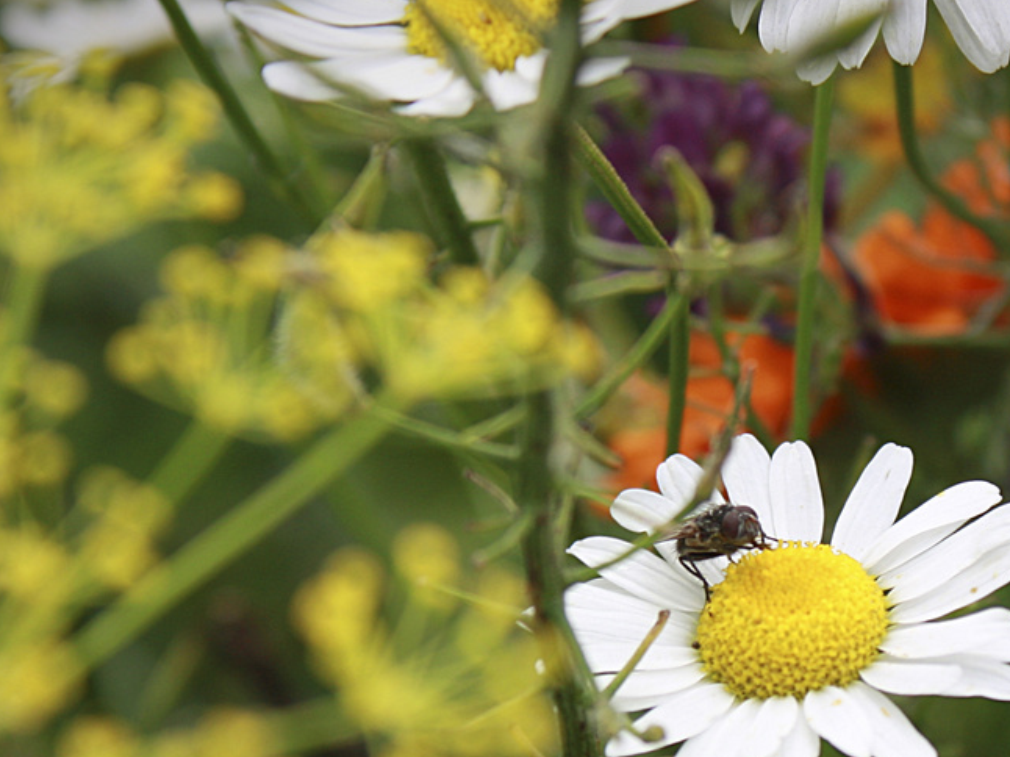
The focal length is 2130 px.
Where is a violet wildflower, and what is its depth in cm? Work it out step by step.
Location: (712, 150)
Endpoints: (596, 132), (837, 180)
Apparent size = sqrt((837 - 596)**2 + (180 - 132)**2) = 246 px
Actual size ~ 2.3 cm
Depth = focal length * actual size / apparent size = 2130 * 2.3 / 246 = 19.9 cm
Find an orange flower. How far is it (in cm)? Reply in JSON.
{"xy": [968, 269], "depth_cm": 21.0}
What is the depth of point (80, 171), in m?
0.228
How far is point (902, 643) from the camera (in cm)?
15.7
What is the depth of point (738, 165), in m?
0.200
